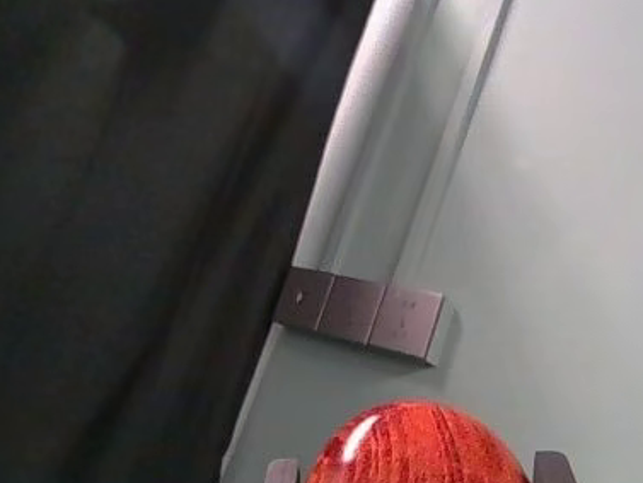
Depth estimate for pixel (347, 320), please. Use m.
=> 0.923
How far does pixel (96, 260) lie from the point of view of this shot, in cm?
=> 88.4
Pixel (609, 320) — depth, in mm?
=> 748
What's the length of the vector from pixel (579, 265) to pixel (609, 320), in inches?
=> 3.1
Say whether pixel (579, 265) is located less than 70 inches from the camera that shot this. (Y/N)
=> Y
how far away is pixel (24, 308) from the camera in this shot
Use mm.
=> 841
